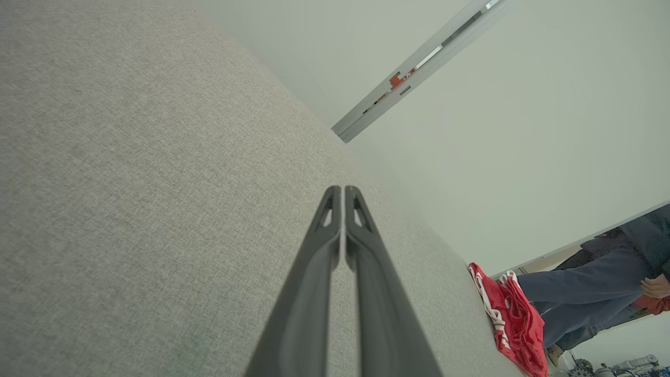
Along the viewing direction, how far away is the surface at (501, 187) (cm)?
The camera is 88.3 centimeters from the surface at (501, 187).
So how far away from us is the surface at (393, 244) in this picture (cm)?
Roughly 37.7 centimeters from the viewpoint.
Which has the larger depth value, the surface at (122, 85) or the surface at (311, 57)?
The farther one is the surface at (311, 57).
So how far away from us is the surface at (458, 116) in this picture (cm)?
Looks like 75.6 centimeters.
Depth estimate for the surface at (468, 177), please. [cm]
87.4 centimeters from the camera.
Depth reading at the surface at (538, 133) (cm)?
The depth is 76.1 centimeters.
